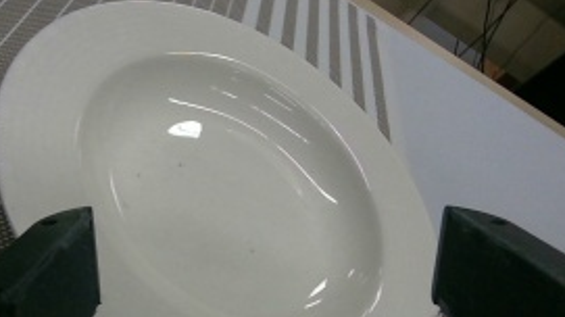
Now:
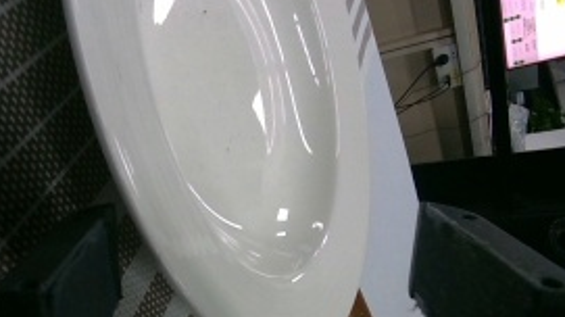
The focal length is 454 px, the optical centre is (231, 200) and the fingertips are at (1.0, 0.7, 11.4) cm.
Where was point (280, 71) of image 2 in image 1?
[271, 147]
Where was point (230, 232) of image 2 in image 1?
out of view
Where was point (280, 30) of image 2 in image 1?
[251, 121]
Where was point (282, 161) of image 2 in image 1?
[313, 225]
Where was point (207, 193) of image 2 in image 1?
[236, 305]
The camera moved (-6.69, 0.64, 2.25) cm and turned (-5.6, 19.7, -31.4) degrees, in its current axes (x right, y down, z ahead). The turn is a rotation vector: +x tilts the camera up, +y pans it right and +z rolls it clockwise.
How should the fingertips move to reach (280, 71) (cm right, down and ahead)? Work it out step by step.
In image 1: (271, 147)
Lens distortion: small
Corrected for the turn = (271, 147) rotated by (5.6, -19.7, 31.4) degrees = (155, 89)
Shift in x = 155 - 280 = -125 px
Pixels from centre = 155 - 231 = -76 px
Depth = (focal length * move right - pixels from centre * move ahead) / shift = (454 * (-6.69) - (-76) * 2.25) / (-125) = (-3037.26 - (-171)) / (-125) = -2866.26 / (-125) = 22.9 cm
Right of the camera = (x - centre x) * depth / focal length = (280 - 231) * 22.9 / 454 = 2.5 cm
Down from the camera = (y - centre y) * depth / focal length = (71 - 200) * 22.9 / 454 = -6.5 cm
From the fingertips = (right, down, depth) - fingertips = (2.5, -6.5, 22.9) - (1.0, 0.7, 11.4) = (1.5, -7.2, 11.5) cm
If I closed now, would that point be between the fingertips? no
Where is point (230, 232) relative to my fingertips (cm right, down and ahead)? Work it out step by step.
In image 1: out of view, so can't triangulate
Depth ≈ 17.0 cm
Right of the camera = (x - centre x) * depth / focal length = (230 - 231) * 17.0 / 454 = 0.0 cm
Down from the camera = (y - centre y) * depth / focal length = (232 - 200) * 17.0 / 454 = 1.2 cm
From the fingertips = (right, down, depth) - fingertips = (0.0, 1.2, 17.0) - (1.0, 0.7, 11.4) = (-1.0, 0.5, 5.6) cm
If I closed now, would that point be between the fingertips? no
